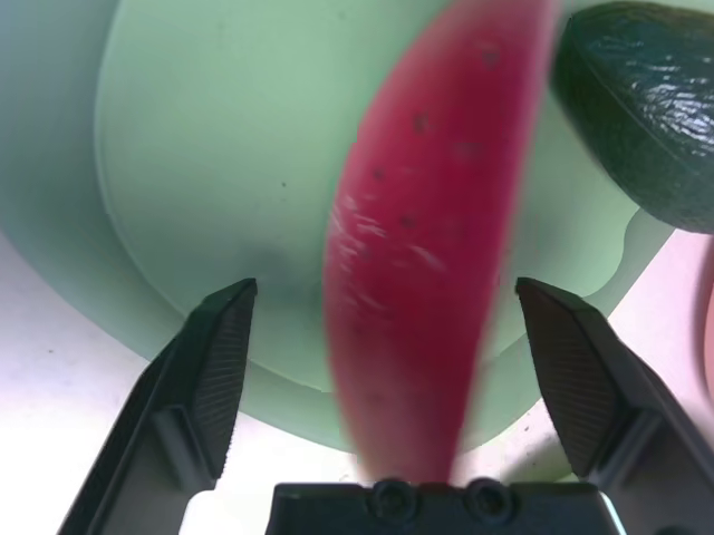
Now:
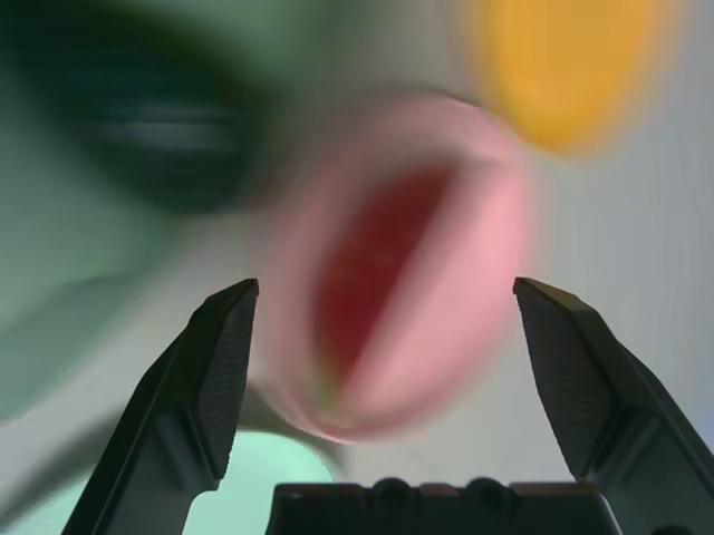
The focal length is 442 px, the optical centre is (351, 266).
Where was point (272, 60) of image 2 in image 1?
out of view
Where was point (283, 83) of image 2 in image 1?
out of view
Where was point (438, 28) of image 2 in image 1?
out of view
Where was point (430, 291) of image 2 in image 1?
out of view
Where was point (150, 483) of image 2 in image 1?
on the gripper
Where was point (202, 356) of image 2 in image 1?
on the gripper
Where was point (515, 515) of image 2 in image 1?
on the gripper
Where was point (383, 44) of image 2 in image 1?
out of view
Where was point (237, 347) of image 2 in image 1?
on the gripper
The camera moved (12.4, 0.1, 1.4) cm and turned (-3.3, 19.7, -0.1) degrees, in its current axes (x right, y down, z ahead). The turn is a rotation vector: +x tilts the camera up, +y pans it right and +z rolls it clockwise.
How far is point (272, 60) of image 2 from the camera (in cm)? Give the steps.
Match in image 1: out of view, so can't triangulate
Depth ~ 18.1 cm
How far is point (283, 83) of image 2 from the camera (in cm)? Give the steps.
Match in image 1: out of view, so can't triangulate
Depth ~ 18.6 cm
